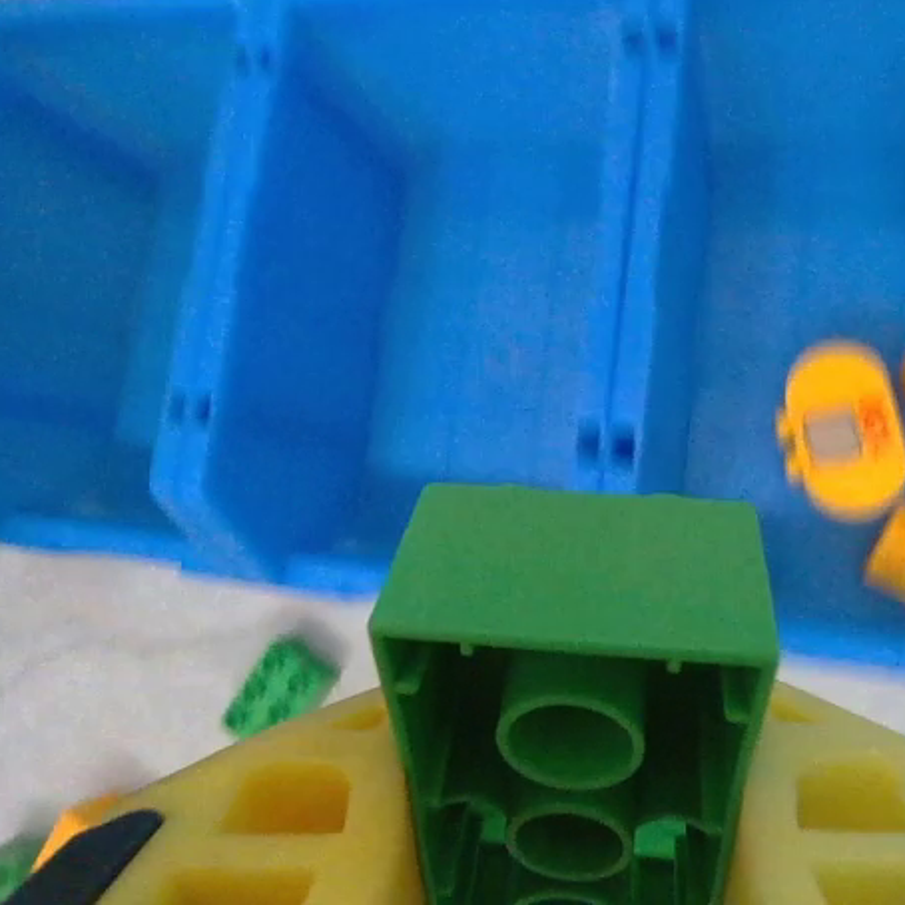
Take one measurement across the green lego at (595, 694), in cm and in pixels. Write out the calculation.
Actual size: about 3.0 cm
Edges: (385, 694), (768, 694)
Size in the image = 768 - 385 = 383 px
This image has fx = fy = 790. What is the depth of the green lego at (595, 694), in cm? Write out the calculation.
Depth = focal length * actual size / size in the image = 790 * 3.0 / 383 = 6.2 cm
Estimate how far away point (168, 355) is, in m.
0.420
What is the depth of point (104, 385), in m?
0.411
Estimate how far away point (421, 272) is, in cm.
38.6
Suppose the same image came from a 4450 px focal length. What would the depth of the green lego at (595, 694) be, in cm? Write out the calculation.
Depth = focal length * actual size / size in the image = 4450 * 3.0 / 383 = 34.9 cm
